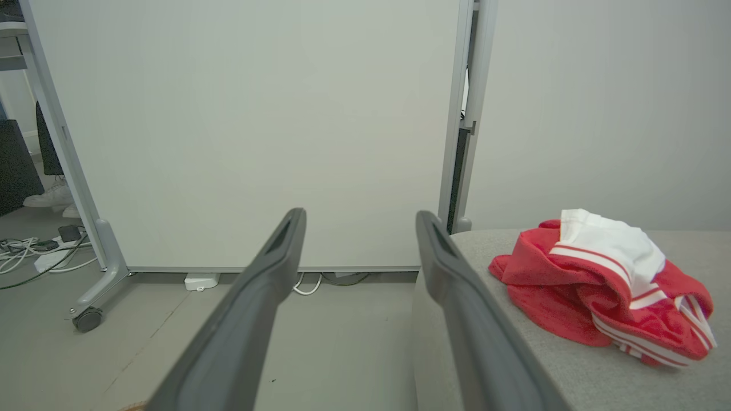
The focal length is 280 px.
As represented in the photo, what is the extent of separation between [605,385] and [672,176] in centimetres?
84.3

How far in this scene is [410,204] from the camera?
0.758 m

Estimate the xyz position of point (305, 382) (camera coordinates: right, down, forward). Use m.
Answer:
(-0.123, 0.388, 0.597)

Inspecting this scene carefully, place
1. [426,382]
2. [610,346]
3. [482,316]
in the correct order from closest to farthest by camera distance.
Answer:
[482,316] → [610,346] → [426,382]

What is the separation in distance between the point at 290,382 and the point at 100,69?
840 mm

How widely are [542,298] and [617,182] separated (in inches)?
26.87

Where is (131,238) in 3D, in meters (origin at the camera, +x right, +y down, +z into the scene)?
(-0.684, 0.102, 0.808)

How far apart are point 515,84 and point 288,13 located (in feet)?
1.739

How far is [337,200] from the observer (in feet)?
2.479

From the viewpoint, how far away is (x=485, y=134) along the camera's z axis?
2.233 ft

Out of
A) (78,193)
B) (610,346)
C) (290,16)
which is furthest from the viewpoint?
(78,193)

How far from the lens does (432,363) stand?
0.363m

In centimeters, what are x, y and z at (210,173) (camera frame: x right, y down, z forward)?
(-39.7, -8.0, 72.7)

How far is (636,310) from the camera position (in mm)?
235

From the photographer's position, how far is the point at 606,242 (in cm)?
25.2

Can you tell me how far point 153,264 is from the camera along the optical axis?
33.31 inches

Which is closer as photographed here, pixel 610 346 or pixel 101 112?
pixel 610 346

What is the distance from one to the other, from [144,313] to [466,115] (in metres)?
1.024

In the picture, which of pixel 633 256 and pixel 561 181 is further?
pixel 561 181

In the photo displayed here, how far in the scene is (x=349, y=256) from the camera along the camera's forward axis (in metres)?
0.828

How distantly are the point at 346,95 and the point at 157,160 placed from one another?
51.7 cm

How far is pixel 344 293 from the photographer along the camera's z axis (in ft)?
2.788

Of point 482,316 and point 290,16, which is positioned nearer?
point 482,316
